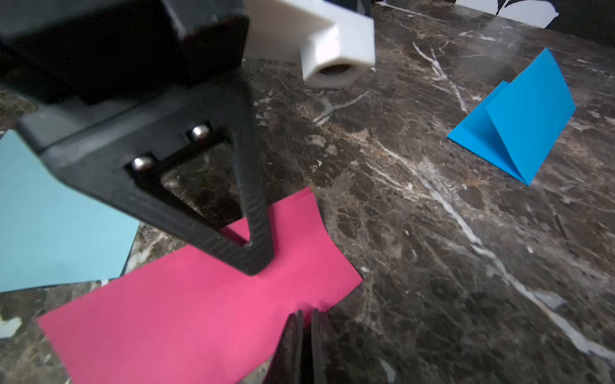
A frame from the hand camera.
Calculate the tool-frame translation, excluding approach, that aligns the gripper with the folded blue paper at (519, 123). Report lengths in m. No need to be exact. Answer: right: 0.15 m and up: 0.06 m
In the direction the gripper is pointing, how far off is the folded blue paper at (519, 123) (m)? No need to be exact. Answer: about 0.09 m
Can you tell how far the pale blue square sheet at (49, 215) is from the camera (m)? No need to be exact. Answer: about 0.13 m
sideways move needed to align with the pale blue square sheet at (49, 215) (m)? No need to be exact. Answer: left: 0.16 m
Does the hand have to go higher or lower in its camera image to point at the pale blue square sheet at (49, 215)? Answer: up
